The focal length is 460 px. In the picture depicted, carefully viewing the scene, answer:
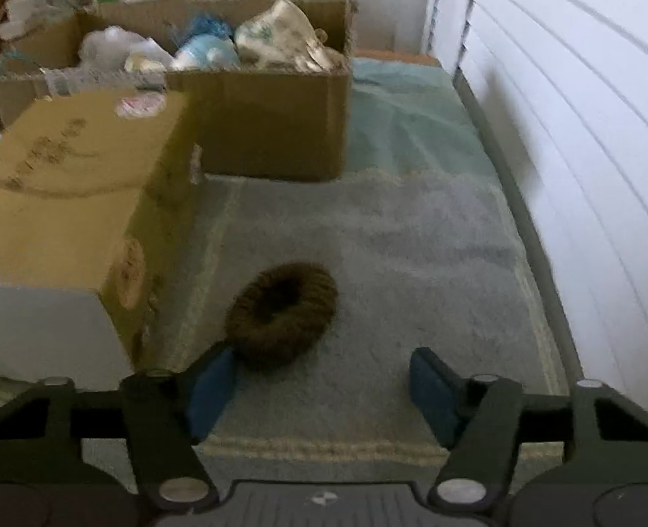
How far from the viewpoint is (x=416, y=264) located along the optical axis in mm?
206

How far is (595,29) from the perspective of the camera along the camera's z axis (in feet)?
0.578

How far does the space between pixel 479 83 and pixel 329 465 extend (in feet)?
1.134

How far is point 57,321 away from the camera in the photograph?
12.9 centimetres

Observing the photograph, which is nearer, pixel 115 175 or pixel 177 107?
pixel 115 175

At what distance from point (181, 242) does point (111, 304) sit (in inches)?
3.11

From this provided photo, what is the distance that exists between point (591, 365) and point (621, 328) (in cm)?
2.6

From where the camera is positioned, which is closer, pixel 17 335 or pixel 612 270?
pixel 17 335

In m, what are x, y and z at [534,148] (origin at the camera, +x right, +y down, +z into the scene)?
(0.127, -0.068, 0.258)

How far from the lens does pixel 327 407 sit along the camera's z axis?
160 millimetres

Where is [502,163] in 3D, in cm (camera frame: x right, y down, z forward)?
(12.5, -6.9, 30.7)

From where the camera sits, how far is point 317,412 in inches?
6.25

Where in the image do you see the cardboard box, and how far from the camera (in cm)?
(271, 128), 23.2 cm

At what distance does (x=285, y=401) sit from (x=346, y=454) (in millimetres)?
29

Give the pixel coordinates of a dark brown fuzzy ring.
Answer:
(285,314)

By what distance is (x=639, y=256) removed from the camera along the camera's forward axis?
149 mm

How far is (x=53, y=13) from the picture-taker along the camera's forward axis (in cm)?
65.3

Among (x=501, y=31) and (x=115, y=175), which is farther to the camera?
(x=501, y=31)

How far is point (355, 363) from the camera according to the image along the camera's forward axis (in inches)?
6.76
